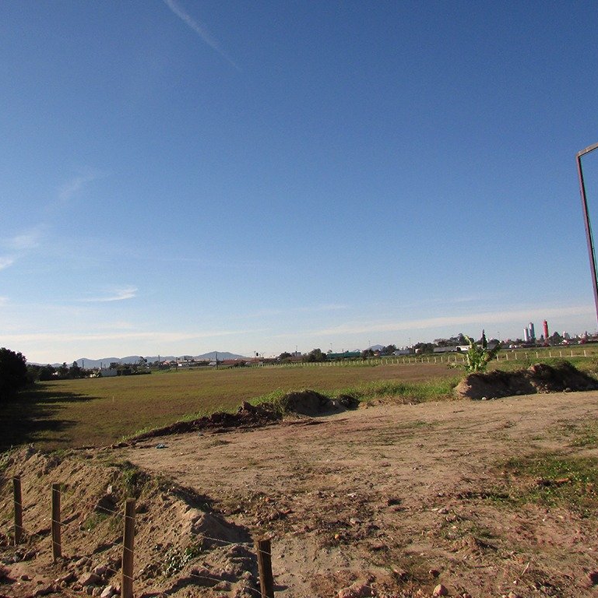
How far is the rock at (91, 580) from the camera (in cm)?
797.7
